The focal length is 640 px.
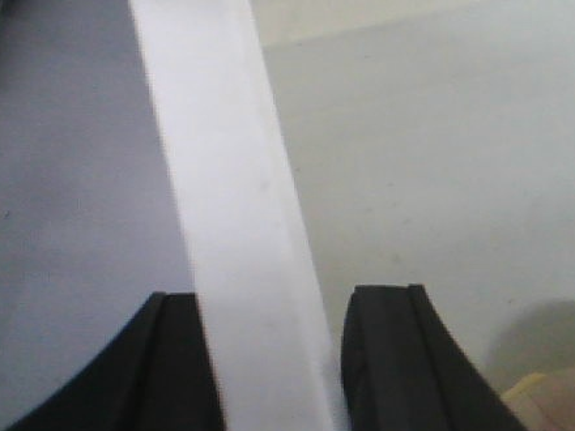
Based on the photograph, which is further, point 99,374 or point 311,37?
point 311,37

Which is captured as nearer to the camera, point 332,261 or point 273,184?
point 273,184

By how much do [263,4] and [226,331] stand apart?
0.24 metres

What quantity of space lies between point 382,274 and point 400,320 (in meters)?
0.20

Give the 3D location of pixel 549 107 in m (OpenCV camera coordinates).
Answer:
(0.130, -0.054, 0.321)

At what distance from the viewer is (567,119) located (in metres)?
0.32

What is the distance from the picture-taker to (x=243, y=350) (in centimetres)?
8.9

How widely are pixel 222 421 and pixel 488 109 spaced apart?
263 mm

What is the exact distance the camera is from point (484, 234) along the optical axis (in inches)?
12.21

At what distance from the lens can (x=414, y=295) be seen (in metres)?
0.10

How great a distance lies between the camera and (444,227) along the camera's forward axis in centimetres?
30.7

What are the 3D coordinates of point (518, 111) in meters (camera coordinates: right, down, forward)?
(0.114, -0.051, 0.318)

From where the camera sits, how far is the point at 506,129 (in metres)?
0.32

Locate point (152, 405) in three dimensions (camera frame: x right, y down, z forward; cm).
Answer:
(-1.7, 2.4, 8.3)

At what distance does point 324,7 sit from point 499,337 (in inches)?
6.85

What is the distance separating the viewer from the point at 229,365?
0.09 m

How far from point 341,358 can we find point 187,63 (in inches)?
2.02

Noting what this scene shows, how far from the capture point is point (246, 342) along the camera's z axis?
0.09 meters

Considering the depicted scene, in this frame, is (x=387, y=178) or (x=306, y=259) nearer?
(x=306, y=259)

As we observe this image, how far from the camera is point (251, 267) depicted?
0.302 ft

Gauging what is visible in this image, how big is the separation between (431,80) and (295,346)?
0.25 m
